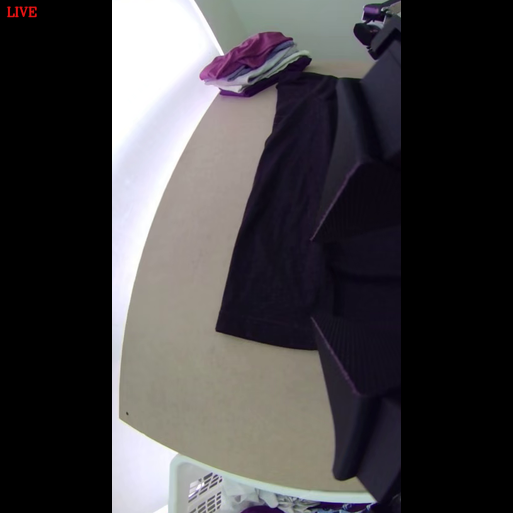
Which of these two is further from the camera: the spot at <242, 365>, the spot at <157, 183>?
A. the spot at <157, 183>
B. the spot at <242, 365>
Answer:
A.
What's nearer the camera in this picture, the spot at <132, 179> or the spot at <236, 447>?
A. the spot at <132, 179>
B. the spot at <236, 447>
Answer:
B.
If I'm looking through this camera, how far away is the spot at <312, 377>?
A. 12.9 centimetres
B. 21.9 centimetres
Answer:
B.
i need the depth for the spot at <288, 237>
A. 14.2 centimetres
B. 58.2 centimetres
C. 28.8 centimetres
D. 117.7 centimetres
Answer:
C.
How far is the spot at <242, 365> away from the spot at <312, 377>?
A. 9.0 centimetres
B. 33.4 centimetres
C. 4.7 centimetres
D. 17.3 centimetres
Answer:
A.
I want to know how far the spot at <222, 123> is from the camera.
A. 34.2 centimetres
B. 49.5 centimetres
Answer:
B.
